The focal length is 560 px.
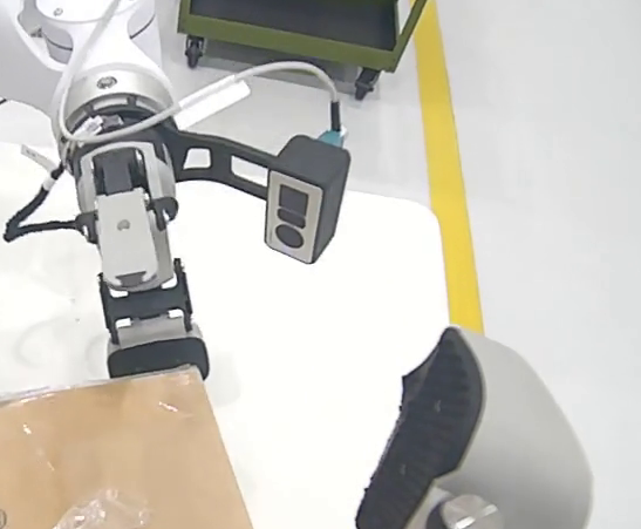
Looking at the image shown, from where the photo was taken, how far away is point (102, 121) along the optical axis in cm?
28.6

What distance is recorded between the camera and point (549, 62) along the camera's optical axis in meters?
2.124

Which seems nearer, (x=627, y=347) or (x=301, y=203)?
(x=301, y=203)

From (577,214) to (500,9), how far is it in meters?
0.963

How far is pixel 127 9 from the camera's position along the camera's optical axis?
1.070 ft

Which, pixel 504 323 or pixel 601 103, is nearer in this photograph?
pixel 504 323

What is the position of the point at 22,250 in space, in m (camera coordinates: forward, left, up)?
(0.501, 0.289, 0.019)

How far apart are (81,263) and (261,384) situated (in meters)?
0.210

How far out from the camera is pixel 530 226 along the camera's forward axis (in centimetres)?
161.4

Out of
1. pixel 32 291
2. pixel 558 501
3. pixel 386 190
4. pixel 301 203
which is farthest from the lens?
pixel 386 190

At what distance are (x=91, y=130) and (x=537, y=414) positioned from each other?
25.7cm

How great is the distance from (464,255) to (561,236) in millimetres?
293

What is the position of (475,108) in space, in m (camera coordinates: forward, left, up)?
(1.874, -0.433, 0.454)

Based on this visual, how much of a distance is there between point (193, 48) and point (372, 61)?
1.656 feet

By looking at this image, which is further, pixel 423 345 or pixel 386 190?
pixel 386 190

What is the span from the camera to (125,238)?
0.686 ft

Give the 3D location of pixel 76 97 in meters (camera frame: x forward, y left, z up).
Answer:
(0.297, 0.133, 0.094)

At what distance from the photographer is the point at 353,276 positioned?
566 millimetres

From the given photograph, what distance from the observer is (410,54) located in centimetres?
197.6

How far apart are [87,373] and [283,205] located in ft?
0.812

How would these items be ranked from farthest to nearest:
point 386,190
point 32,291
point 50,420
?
point 386,190
point 32,291
point 50,420

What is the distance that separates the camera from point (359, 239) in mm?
598

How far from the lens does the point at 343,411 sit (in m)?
0.476
